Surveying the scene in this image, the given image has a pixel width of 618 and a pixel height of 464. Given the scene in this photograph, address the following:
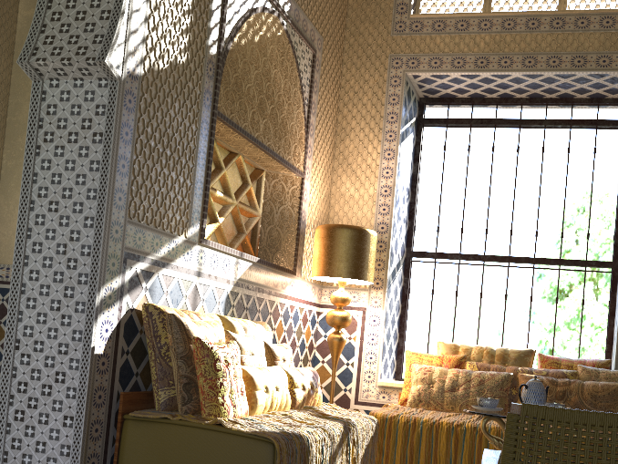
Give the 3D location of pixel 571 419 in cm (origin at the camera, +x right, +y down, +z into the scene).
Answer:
(107, 77, 319)

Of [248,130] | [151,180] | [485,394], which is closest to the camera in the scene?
[151,180]

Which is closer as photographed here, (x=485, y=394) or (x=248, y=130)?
(x=248, y=130)

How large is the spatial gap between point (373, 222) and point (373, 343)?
1.53 meters

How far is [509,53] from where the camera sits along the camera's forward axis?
10127 millimetres

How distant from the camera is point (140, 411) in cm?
591

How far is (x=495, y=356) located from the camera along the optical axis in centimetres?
930

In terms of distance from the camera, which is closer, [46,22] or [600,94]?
[46,22]

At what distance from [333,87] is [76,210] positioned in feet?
17.6

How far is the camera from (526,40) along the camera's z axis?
10.1 metres

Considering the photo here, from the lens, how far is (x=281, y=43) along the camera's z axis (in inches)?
344

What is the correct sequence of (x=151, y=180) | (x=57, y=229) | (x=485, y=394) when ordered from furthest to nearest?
(x=485, y=394) > (x=151, y=180) > (x=57, y=229)

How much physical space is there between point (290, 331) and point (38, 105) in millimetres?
4276

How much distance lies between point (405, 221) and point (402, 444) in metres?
3.51

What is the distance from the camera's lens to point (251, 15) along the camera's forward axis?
798cm

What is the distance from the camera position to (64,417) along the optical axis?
557 centimetres

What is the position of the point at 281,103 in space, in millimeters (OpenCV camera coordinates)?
(-287, -1350, 8806)

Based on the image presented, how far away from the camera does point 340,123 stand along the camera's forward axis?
35.1 ft

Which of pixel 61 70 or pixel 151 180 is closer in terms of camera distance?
pixel 61 70

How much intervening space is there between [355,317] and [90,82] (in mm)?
5207

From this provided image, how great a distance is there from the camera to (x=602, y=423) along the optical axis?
3.15 meters

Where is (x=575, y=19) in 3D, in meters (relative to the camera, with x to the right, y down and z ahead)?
(3.24, -2.56, 9.94)

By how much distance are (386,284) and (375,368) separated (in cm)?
107
